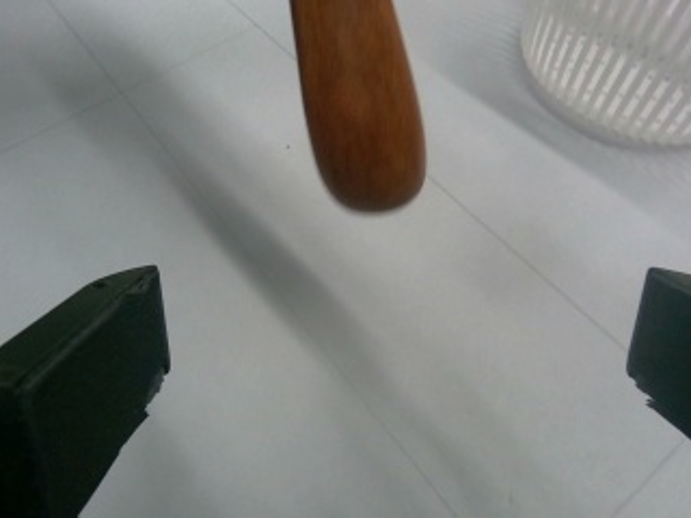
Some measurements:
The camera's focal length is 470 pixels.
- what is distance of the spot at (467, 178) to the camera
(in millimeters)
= 228
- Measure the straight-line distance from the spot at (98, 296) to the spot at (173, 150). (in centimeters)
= 18.8
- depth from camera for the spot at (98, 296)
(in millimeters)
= 79
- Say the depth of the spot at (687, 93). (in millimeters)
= 197
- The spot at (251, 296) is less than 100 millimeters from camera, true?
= no
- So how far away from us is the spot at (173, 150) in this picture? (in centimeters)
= 24.8
